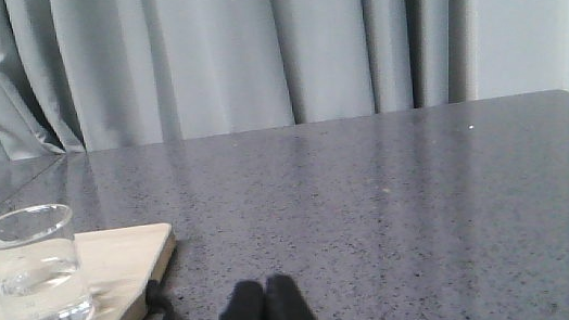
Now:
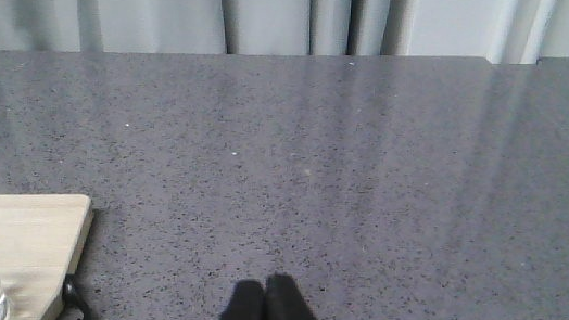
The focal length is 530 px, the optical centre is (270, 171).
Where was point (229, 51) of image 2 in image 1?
[298, 122]
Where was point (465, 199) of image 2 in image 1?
[567, 189]
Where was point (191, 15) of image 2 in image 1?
[259, 93]
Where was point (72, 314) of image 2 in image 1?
[156, 318]
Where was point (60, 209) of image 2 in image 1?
[143, 235]
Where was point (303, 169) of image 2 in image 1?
[382, 189]
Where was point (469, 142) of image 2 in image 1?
[560, 148]
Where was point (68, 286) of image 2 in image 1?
[152, 290]
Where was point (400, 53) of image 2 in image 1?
[469, 99]
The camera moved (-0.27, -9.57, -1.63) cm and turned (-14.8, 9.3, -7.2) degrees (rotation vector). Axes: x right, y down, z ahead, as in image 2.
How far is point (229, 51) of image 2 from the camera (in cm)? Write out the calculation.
Same point in image 1: (298, 122)
Lens distortion: small
Without the rotation = (298, 122) rotated by (14.8, -9.3, 7.2) degrees = (226, -25)
Parallax in y = -25 - 51 = -76 px
Pixels from centre = -25 - 171 = -196 px
Depth = (focal length * move down - pixels from centre * move ahead) / parallax = (530 * (-9.57) - (-196) * (-1.63)) / (-76) = (-5072.1 - 319.48) / (-76) = -5391.58 / (-76) = 70.9 cm
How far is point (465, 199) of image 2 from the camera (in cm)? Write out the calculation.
Same point in image 1: (567, 189)
Lens distortion: small
Without the rotation = (567, 189) rotated by (14.8, -9.3, 7.2) degrees = (470, 84)
Parallax in y = 84 - 199 = -115 px
Pixels from centre = 84 - 171 = -87 px
Depth = (focal length * move down - pixels from centre * move ahead) / parallax = (530 * (-9.57) - (-87) * (-1.63)) / (-115) = (-5072.1 - 141.81) / (-115) = -5213.91 / (-115) = 45.3 cm
